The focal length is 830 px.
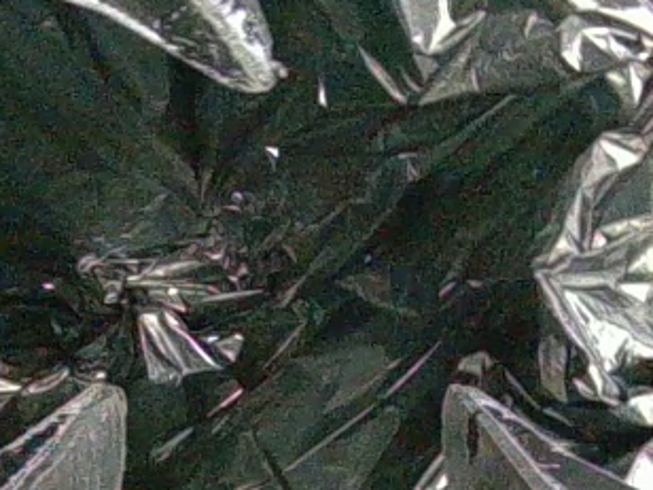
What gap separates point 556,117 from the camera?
16.4cm

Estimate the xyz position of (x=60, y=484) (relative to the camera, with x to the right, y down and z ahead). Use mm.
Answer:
(-33, 30, 102)

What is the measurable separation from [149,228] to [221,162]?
0.206 ft

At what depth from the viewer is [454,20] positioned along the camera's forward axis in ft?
0.52

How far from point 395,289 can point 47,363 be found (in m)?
0.13

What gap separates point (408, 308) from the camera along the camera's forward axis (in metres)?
0.21

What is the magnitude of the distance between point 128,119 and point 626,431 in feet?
0.49

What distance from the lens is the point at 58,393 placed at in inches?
10.44

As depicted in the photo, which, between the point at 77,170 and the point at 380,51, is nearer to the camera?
the point at 380,51

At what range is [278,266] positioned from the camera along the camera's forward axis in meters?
0.28

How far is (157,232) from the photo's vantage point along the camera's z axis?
0.30 metres

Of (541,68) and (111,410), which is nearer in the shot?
(111,410)

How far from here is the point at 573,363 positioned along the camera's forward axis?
15.3cm

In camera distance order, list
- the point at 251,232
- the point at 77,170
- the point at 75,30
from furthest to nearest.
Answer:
the point at 251,232 > the point at 77,170 > the point at 75,30

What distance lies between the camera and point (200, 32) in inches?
4.80

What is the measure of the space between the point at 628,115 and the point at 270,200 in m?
0.12

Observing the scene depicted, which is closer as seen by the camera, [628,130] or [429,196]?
[628,130]

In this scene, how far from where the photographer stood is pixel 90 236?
29.4cm

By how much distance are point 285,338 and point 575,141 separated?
0.554 ft

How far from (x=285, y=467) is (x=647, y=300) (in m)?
0.13

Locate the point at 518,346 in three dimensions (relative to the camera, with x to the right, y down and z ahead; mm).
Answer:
(38, 20, 165)

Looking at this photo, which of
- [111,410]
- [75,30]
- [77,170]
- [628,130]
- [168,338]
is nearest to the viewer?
[111,410]

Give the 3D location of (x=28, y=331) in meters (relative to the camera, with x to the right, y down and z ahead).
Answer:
(-0.096, 0.028, 0.263)
